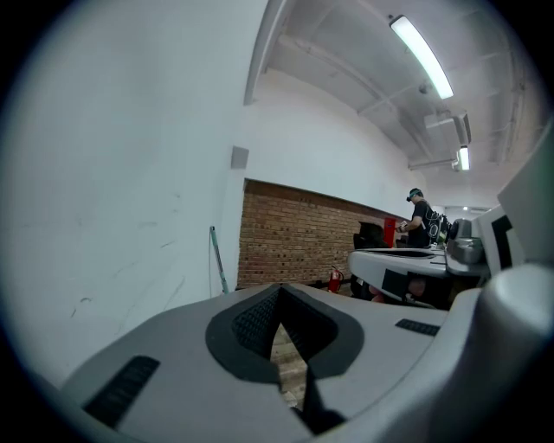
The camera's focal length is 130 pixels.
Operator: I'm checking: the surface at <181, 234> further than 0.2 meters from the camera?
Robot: yes
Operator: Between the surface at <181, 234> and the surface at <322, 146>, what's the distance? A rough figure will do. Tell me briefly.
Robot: Best guess: 1.8 meters.
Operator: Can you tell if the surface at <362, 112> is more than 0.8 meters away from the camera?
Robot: yes
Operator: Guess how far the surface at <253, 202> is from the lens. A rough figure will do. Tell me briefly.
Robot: Maybe 1.5 meters.
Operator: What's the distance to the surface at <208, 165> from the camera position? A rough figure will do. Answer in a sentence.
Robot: Its depth is about 0.4 meters.
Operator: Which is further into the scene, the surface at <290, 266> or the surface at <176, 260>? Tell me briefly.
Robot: Farther: the surface at <290, 266>
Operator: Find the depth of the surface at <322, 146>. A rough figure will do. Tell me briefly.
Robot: Roughly 1.6 meters.
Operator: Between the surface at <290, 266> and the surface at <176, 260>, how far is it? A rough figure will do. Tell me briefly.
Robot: Approximately 1.6 meters.
